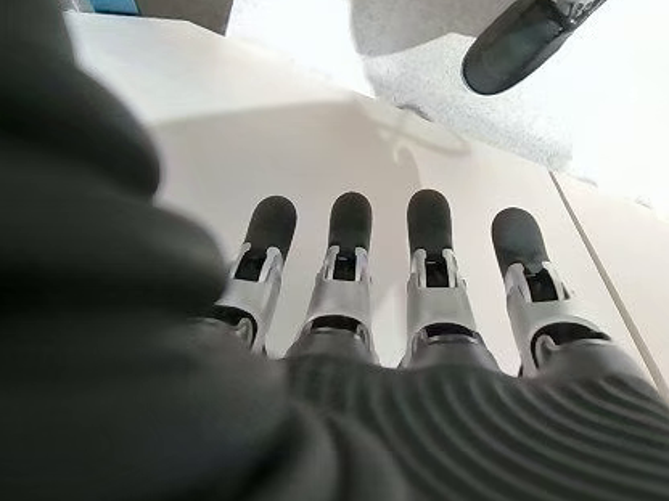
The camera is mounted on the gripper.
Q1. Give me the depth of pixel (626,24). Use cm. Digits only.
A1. 44.1

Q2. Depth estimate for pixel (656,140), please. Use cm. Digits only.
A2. 47.5

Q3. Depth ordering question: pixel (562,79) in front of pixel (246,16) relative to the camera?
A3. yep

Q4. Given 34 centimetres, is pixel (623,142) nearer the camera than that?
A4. nope

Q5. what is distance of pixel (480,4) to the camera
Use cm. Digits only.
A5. 47.3

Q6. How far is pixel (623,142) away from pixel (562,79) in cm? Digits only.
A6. 9.2

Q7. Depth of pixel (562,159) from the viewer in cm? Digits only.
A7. 51.3

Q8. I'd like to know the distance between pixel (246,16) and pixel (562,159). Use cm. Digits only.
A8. 39.6

